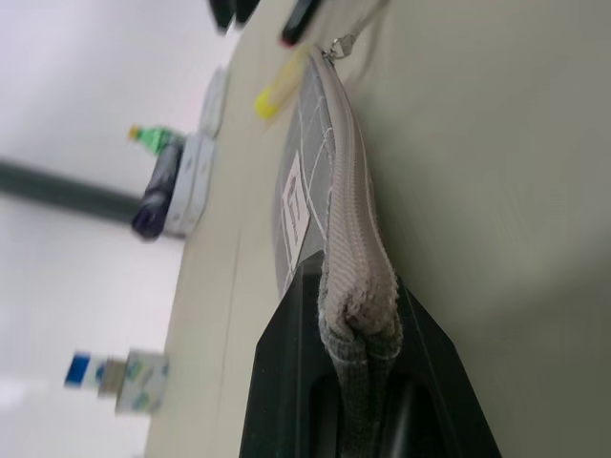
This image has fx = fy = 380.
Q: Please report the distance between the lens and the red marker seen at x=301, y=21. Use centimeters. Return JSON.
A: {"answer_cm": 35.1}
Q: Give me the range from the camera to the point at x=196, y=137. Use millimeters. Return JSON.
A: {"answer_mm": 701}
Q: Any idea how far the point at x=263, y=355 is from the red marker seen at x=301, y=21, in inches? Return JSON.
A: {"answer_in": 14.2}
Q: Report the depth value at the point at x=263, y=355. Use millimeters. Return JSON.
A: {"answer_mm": 64}
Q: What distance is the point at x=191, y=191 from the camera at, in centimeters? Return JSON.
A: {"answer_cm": 62.8}
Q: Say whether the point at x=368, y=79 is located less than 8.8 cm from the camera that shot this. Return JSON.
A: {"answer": false}
